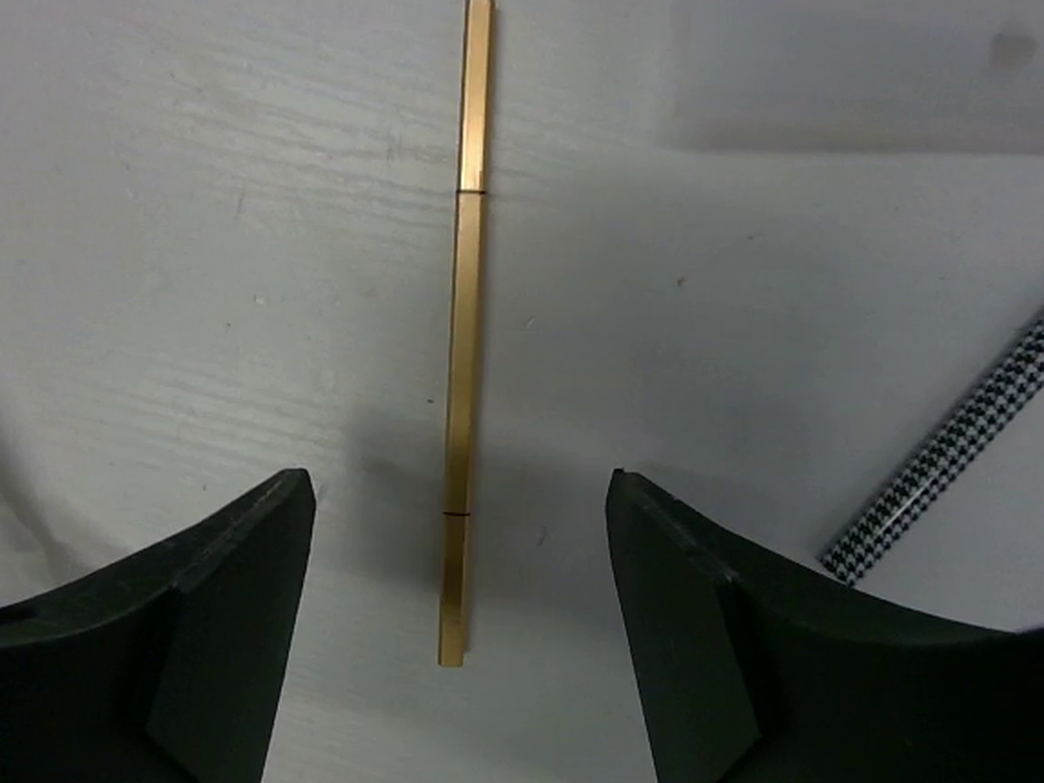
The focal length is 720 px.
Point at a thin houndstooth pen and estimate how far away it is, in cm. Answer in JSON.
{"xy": [1014, 378], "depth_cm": 15.6}
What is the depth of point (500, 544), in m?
0.173
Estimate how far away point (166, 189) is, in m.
0.164
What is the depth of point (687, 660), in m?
0.096
